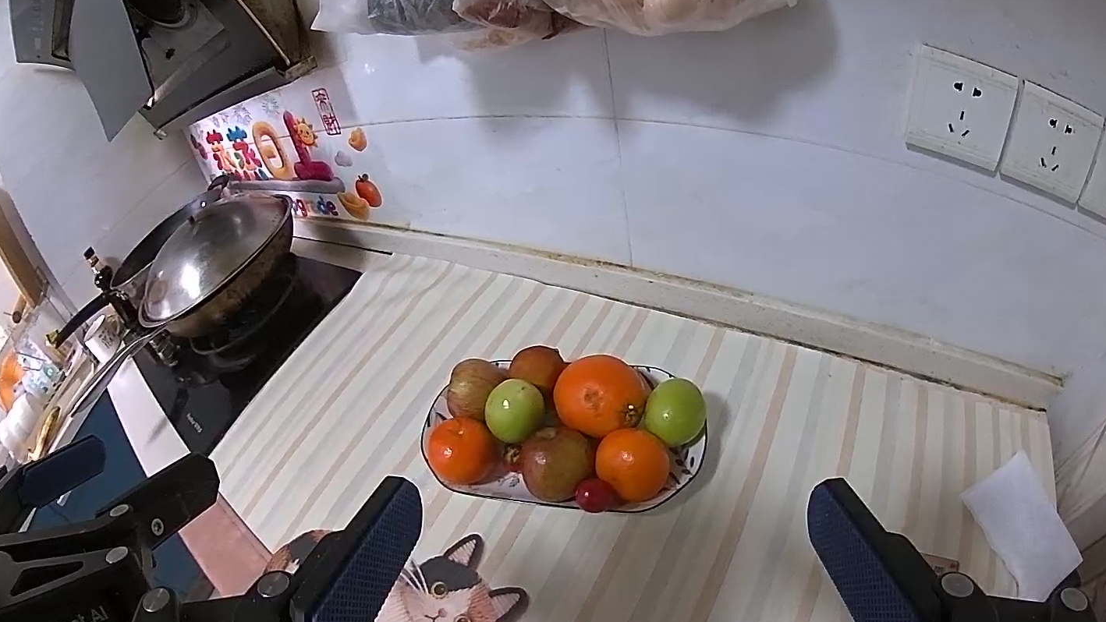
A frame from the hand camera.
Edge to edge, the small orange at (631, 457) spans 63 millimeters.
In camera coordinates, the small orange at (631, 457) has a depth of 378 millimeters.
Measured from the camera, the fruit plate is 416 millimeters away.
